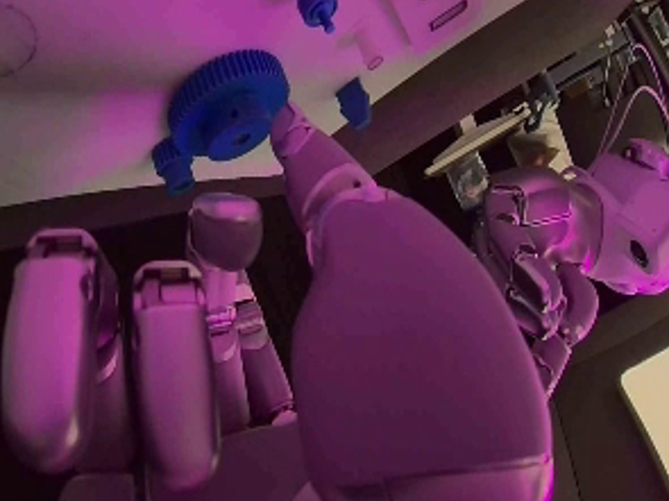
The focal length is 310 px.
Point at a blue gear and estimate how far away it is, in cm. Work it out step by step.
Location: (223, 109)
Endpoints: (176, 141), (281, 71)
Size in the image = √((281 - 176)² + (141 - 71)²) = 126 px
Physical size ≈ 5.5 cm
Depth = focal length × physical size / size in the image = 310 × 5.5 / 126 = 13.5 cm
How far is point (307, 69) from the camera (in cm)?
15.6
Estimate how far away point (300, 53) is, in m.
0.140
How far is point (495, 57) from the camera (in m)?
0.272
